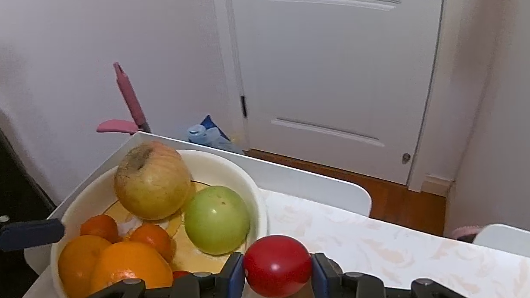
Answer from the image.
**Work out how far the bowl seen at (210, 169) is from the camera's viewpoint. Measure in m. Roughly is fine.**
The bowl seen at (210, 169) sits about 0.32 m away.

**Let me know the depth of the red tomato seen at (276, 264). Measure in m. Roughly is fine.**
It's 0.13 m away.

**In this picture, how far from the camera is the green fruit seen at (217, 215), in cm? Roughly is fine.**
Close to 24 cm.

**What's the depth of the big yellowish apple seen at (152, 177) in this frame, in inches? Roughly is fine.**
Roughly 10 in.

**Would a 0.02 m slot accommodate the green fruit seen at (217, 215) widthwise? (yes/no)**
no

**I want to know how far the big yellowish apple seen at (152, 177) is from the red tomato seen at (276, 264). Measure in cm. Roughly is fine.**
The distance is about 17 cm.

